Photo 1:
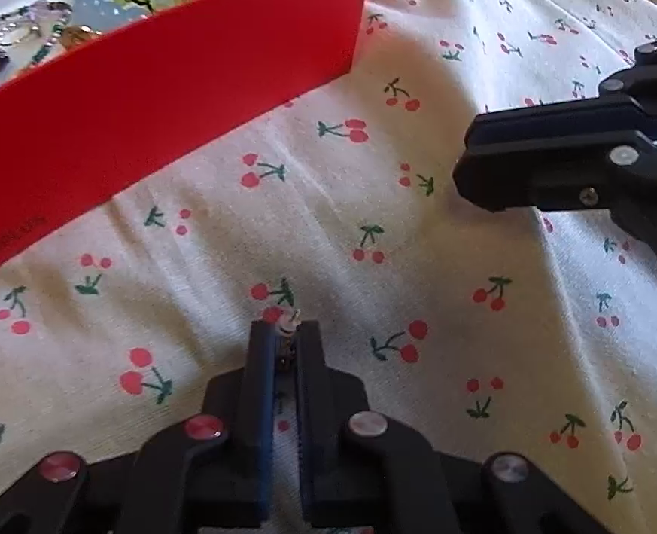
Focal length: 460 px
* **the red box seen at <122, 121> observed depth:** 4.5 inches
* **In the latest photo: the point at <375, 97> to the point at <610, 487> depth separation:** 2.5 inches
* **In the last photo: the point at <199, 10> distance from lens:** 4.1 inches
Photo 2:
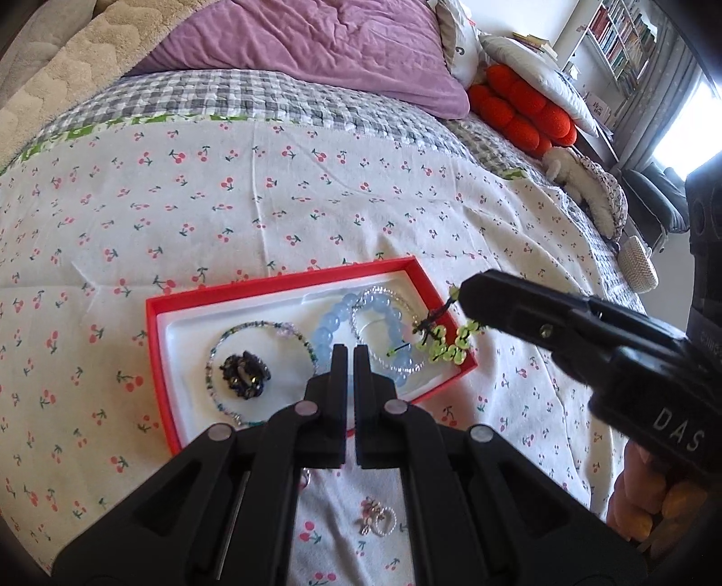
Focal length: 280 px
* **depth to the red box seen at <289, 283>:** 6.1 inches
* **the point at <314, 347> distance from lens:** 5.9 inches
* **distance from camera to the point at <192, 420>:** 4.2 inches
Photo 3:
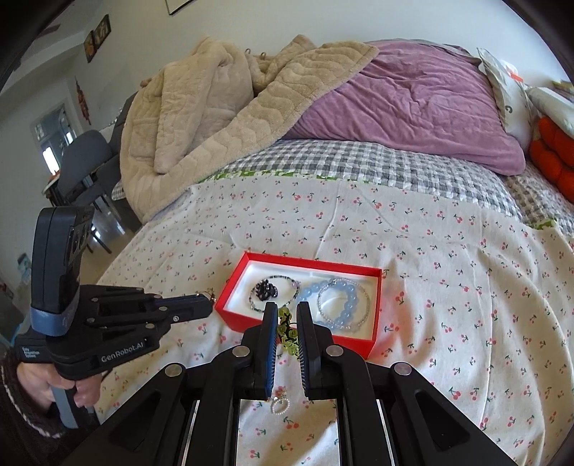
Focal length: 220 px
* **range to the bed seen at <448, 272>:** 10.2 inches
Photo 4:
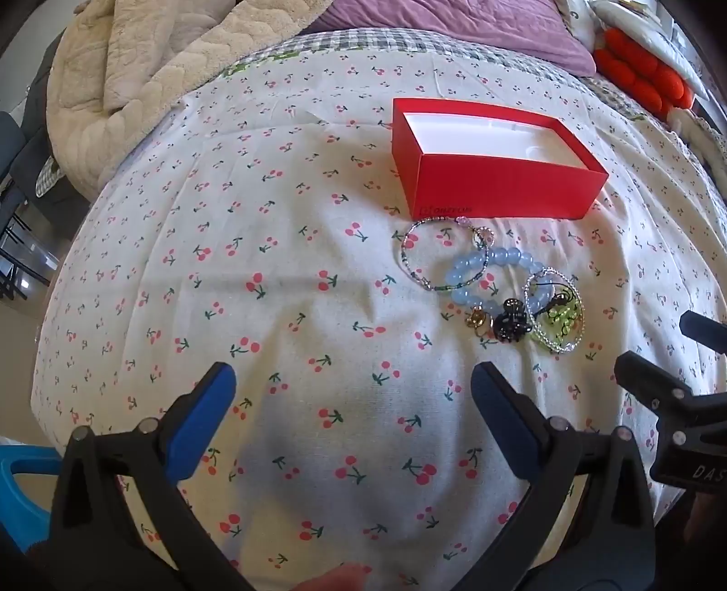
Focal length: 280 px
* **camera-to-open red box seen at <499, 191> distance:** 6.8 inches
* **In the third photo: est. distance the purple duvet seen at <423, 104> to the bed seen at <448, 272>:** 19.7 inches
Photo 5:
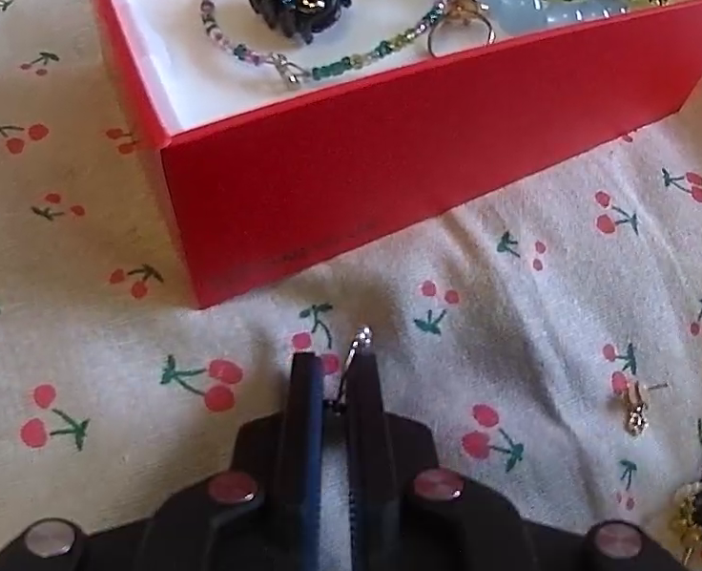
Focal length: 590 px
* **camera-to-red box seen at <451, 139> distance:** 4.7 inches
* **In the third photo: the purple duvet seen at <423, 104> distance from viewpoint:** 16.9 inches
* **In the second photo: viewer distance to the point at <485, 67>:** 25.7 inches
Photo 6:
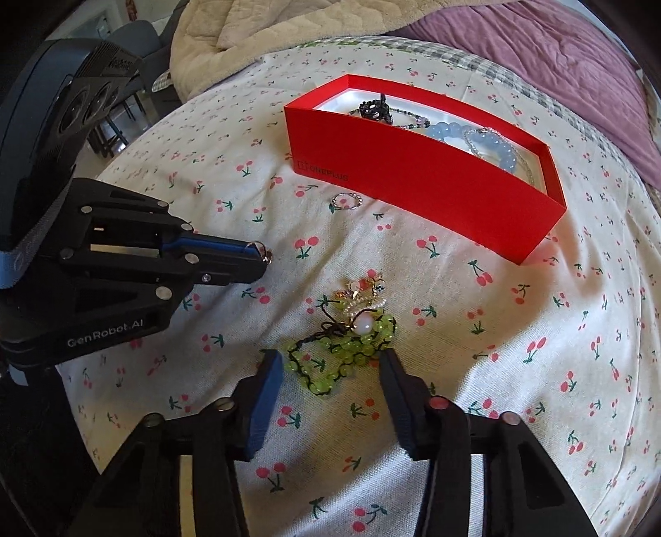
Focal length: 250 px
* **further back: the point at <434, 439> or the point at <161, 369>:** the point at <161, 369>
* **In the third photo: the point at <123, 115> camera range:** 26.4 inches
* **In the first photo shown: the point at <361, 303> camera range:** 5.3 inches
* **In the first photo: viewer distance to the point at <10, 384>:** 4.1 inches
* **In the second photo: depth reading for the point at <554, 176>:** 23.1 inches
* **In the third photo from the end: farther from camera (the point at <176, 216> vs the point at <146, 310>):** the point at <176, 216>
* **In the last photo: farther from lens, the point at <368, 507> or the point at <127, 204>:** the point at <127, 204>
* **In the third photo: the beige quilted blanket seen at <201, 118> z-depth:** 25.9 inches
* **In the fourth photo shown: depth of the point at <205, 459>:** 4.8 inches
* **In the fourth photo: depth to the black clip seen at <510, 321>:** 6.0 inches
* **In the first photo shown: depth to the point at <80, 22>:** 4.4 inches
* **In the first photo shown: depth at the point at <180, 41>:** 4.2 inches
